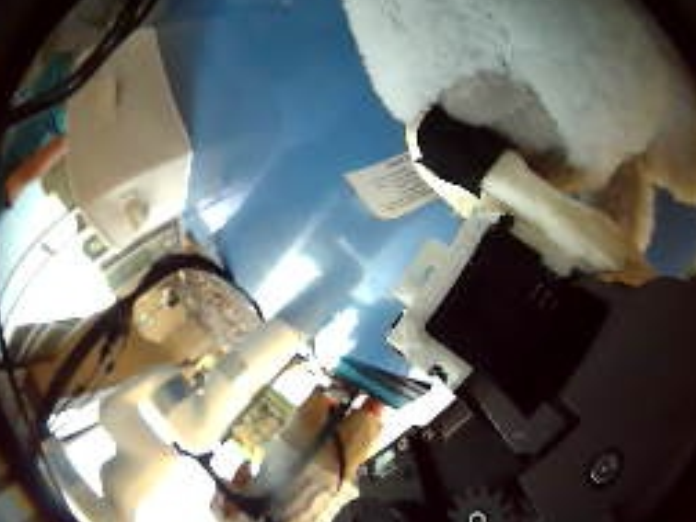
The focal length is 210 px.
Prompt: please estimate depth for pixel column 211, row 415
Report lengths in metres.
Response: About 0.265 metres.

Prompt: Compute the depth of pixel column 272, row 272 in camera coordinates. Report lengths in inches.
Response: About 9.5 inches.

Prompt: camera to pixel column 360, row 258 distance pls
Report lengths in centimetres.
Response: About 14.1 centimetres.

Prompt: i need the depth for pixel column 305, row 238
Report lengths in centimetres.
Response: About 16.5 centimetres.

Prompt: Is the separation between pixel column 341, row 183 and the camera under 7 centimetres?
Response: No.

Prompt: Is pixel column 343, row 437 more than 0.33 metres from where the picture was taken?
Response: Yes.

